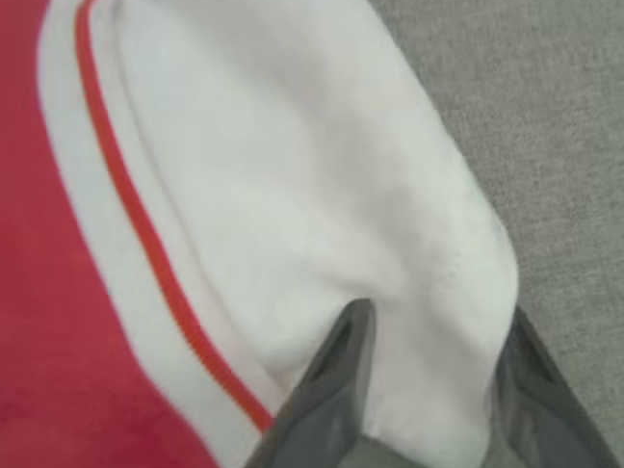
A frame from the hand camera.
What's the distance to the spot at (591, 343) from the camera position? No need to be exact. 0.11 m.
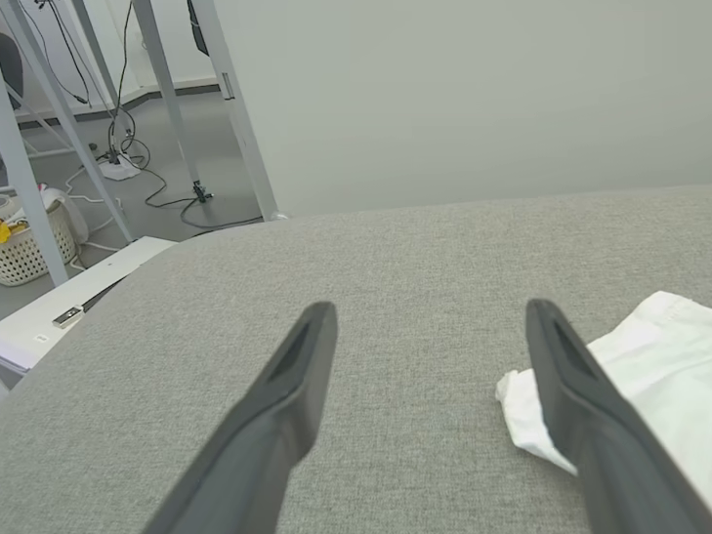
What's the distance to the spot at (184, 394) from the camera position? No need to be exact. 0.27 m.
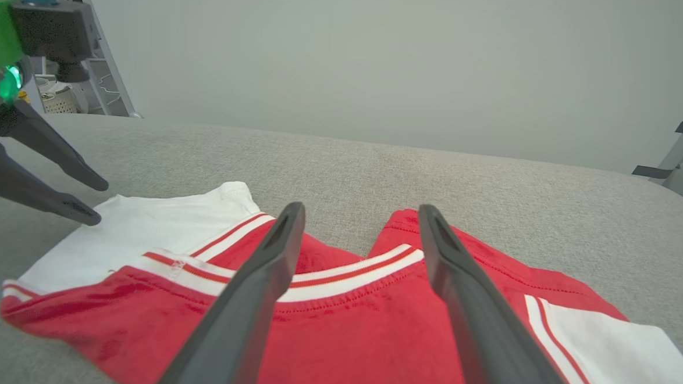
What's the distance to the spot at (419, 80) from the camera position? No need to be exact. 0.48 m.
